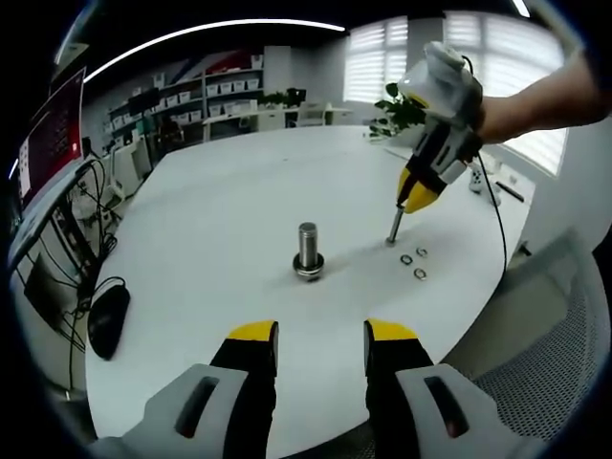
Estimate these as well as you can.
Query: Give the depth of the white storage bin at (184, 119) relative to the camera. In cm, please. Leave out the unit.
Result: 360.8
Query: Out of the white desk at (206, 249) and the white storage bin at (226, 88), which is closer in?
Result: white desk
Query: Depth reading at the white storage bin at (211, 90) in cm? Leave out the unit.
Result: 352.9
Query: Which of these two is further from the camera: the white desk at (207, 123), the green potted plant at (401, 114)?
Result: white desk
